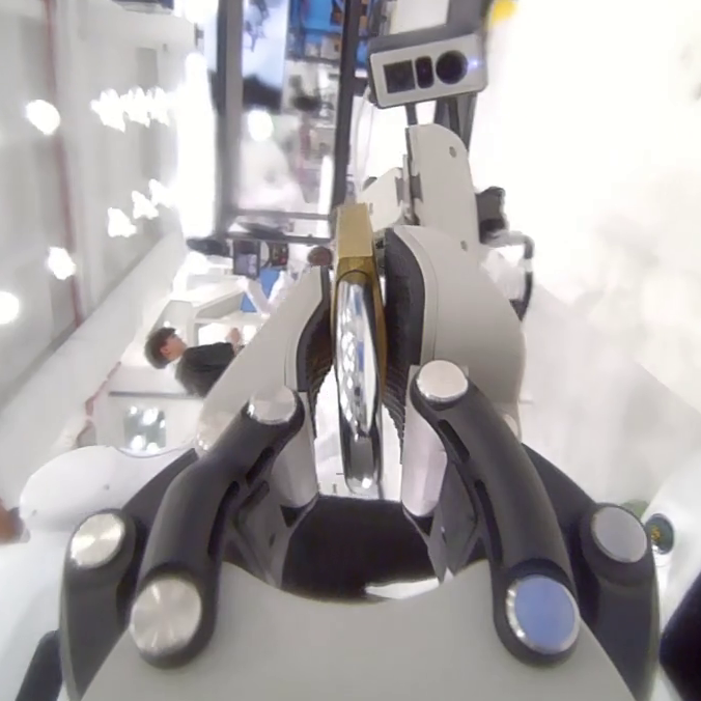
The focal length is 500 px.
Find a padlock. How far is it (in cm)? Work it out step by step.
Position in the image: (354, 279)
Opposite edges: (334, 346), (385, 344)
Apparent span = √((385 − 334)² + (346 − 344)²) = 51 px
Actual span ≈ 1.1 cm
Depth = focal length × actual span ÷ apparent span = 500 × 1.1 ÷ 51 = 10.8 cm
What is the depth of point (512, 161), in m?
0.617
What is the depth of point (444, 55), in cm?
27.5
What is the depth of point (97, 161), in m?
5.263
